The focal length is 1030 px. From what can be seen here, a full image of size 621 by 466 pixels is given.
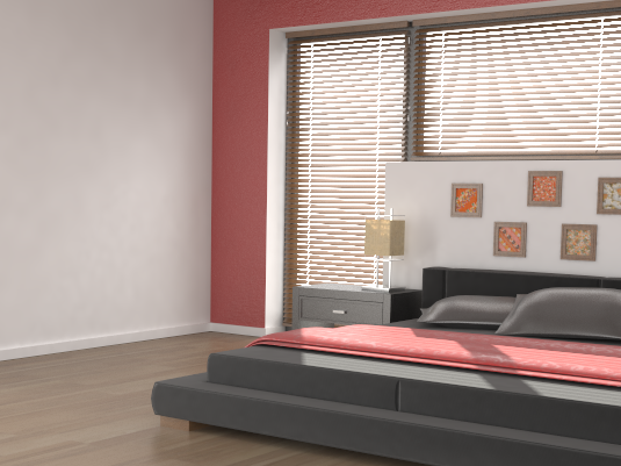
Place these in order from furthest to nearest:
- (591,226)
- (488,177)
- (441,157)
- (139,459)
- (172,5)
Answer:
1. (172,5)
2. (441,157)
3. (488,177)
4. (591,226)
5. (139,459)

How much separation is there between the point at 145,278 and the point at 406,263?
69.8 inches

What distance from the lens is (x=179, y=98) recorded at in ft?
23.3

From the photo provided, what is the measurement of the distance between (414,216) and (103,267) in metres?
2.00

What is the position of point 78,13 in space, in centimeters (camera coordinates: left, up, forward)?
(141, 133, 633)

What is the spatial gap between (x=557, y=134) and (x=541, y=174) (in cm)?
38

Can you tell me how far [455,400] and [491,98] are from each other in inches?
125

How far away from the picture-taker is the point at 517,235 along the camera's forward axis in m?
5.94

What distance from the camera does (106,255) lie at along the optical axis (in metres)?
6.57

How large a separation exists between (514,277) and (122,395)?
7.47 feet

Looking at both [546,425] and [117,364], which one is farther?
[117,364]

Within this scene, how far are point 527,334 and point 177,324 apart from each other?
293cm

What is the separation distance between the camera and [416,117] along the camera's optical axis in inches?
263

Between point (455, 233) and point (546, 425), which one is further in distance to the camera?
point (455, 233)

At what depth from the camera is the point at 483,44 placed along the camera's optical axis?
642cm

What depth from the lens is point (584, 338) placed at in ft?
16.0

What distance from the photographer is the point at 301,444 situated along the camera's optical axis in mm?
3989

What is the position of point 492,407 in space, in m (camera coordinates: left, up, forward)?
(-0.63, -0.60, 3.54)

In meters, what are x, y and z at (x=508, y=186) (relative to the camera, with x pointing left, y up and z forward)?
(-1.14, 0.27, 5.97)

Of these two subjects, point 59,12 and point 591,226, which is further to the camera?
point 59,12

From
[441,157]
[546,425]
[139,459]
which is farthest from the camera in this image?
[441,157]

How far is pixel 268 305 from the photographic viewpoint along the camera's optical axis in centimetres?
716

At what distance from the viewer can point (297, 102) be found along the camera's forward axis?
23.6 feet
